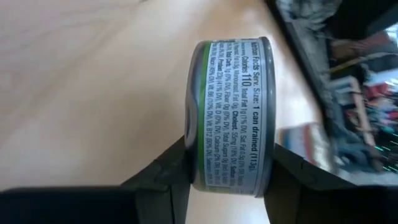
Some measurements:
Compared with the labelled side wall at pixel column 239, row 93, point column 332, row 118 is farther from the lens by 44.7 centimeters.
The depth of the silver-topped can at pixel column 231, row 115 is 7.9 centimeters.
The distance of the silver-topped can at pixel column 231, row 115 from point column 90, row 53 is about 9.5 centimeters.
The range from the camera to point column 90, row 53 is 12.1 centimeters.
